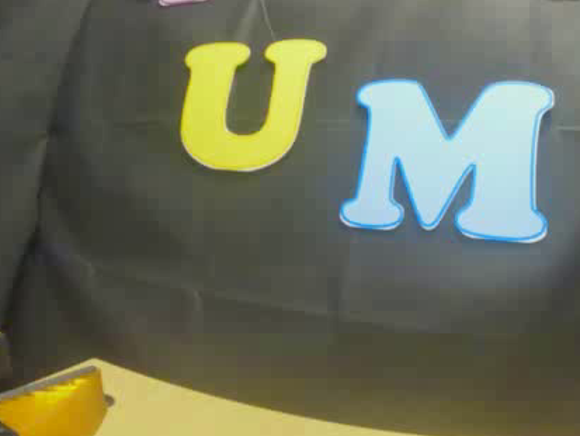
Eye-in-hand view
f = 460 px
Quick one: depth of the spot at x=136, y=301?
87.2 cm.
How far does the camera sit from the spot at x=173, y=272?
84.5 cm.
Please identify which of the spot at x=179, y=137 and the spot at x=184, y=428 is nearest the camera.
The spot at x=184, y=428.
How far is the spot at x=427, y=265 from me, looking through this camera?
66.1 cm.
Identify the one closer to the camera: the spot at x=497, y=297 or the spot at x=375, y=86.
The spot at x=497, y=297.
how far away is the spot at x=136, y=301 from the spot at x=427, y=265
57.8 cm.
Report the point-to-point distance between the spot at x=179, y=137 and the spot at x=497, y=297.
68.0 cm.
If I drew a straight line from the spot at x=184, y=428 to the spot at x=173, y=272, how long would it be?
36.2 cm.
